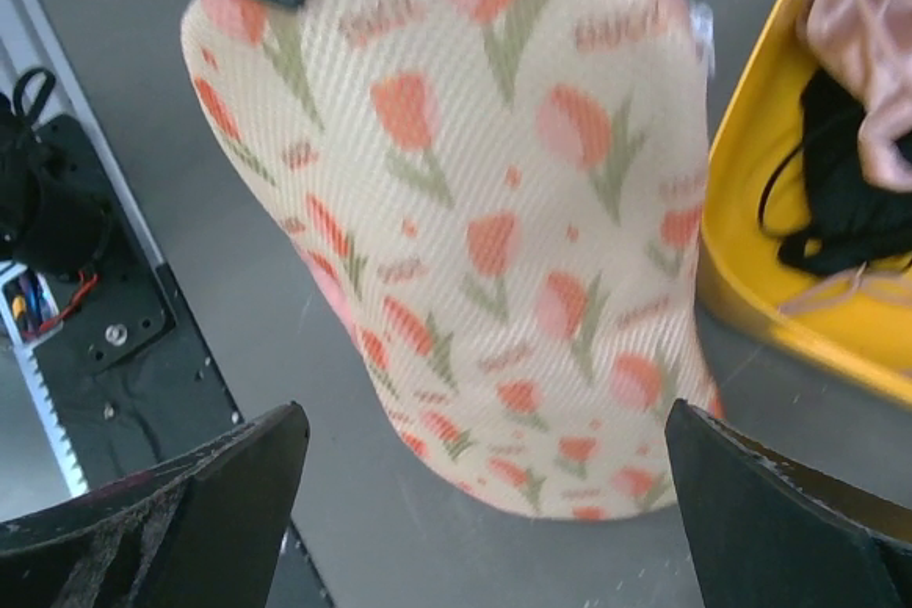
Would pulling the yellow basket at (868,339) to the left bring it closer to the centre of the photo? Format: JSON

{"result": "yes"}

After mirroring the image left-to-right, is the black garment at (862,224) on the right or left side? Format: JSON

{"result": "left"}

